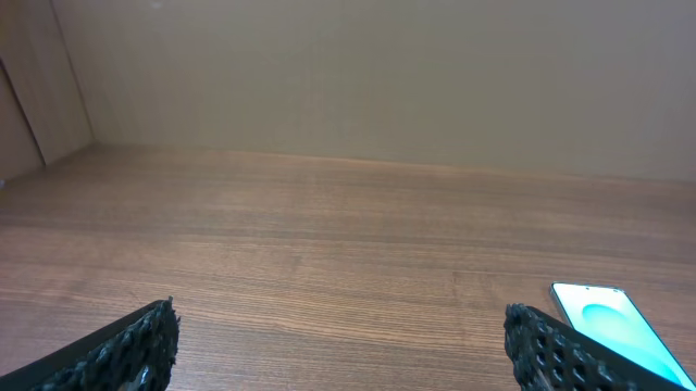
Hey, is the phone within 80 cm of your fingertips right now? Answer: Yep
